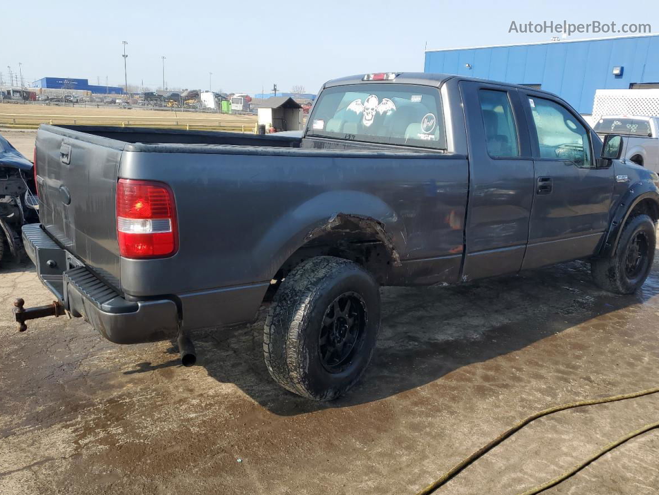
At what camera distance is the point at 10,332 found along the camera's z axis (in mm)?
4170

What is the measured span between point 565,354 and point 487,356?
0.65 meters

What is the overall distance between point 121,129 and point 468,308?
343 centimetres

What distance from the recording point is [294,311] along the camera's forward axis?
3.00 meters

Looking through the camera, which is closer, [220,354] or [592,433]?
[592,433]

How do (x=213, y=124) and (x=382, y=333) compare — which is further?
(x=213, y=124)

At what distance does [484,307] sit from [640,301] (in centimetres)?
177

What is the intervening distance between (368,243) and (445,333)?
53.7 inches

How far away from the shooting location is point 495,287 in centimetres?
587

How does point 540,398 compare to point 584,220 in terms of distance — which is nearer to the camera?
point 540,398

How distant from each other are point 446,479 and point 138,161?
2.10 metres

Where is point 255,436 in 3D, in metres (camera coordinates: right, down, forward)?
(-0.40, 1.03, 2.98)

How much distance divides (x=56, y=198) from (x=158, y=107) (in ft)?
234

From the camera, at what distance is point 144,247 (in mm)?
2502

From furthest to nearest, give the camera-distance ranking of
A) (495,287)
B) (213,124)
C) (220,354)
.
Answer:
(213,124) > (495,287) > (220,354)

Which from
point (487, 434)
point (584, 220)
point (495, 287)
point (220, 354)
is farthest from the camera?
point (495, 287)

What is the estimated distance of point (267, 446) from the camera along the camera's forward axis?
289 cm

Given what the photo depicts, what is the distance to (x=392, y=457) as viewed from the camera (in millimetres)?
2835

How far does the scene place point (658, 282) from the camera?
6365 millimetres

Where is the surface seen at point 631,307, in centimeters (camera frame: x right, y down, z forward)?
(301, 59, 541)

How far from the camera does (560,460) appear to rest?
2.87 m

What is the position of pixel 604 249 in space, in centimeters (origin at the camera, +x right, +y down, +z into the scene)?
(273, 2, 540)

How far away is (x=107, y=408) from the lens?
3186mm
